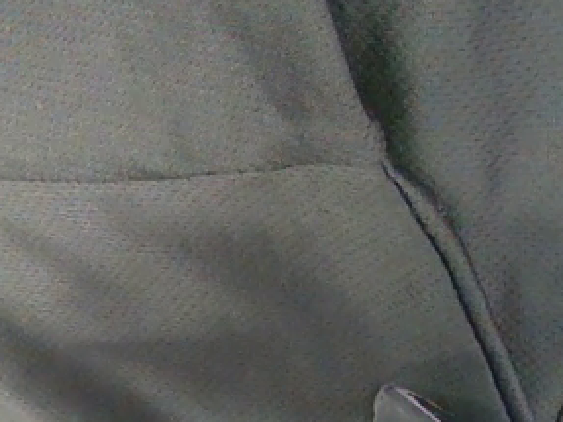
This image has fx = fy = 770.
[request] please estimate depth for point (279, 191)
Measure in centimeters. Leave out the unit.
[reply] 14.2
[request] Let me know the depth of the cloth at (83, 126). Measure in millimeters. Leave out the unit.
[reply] 143
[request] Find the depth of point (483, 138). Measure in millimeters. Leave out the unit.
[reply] 133
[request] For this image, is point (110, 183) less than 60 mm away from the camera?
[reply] No
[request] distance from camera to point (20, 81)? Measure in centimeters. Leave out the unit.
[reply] 14.2
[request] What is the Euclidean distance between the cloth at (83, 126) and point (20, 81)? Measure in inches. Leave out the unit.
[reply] 0.6
